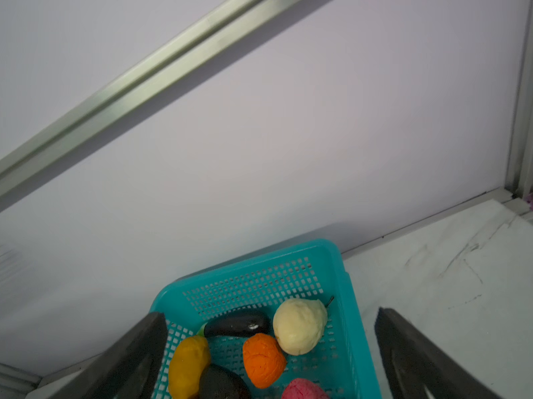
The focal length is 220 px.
(1) In centimeters, how far is the dark eggplant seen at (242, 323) from the fingertips along x, y and z, given camera axes x right, y down, z forward? Positive values mean it lies in that axis's positive direction from the fingertips.
Solution: (-4.2, 15.5, 28.2)
(2) Using camera axes x right, y down, z forward, what displacement in centimeters would take the gripper's fingertips to the orange food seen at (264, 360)?
Solution: (-0.4, 16.5, 21.1)
